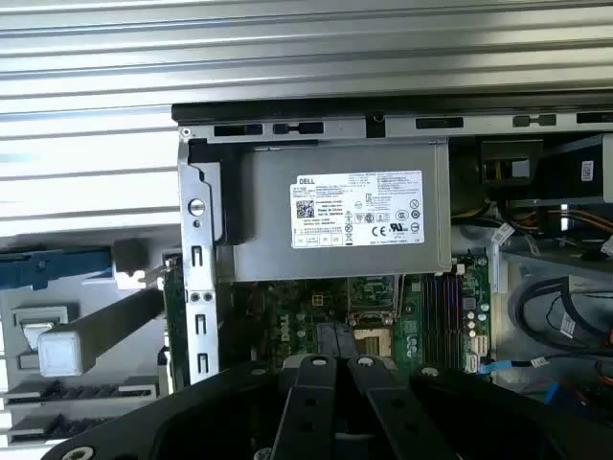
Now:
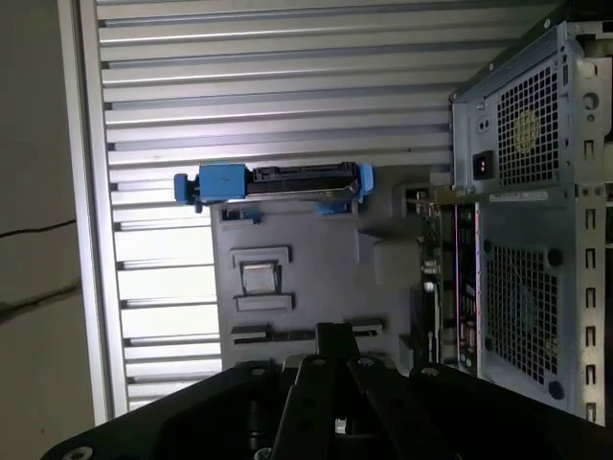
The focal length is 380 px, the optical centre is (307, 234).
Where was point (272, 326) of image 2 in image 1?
[61, 382]
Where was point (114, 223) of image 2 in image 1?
out of view
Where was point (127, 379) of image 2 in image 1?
out of view
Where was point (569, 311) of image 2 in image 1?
hidden
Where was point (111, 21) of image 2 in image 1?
out of view
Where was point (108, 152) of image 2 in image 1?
out of view
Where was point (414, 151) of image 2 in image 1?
hidden
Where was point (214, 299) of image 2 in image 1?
[6, 355]
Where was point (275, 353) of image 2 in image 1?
[61, 409]
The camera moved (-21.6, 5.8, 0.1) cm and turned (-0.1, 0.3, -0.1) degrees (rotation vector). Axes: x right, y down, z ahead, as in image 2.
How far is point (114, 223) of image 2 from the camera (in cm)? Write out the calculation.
Match in image 1: out of view, so can't triangulate
Estimated depth ≈ 37.7 cm
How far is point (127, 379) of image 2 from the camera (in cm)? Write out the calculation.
Match in image 1: out of view, so can't triangulate
Estimated depth ≈ 38.6 cm
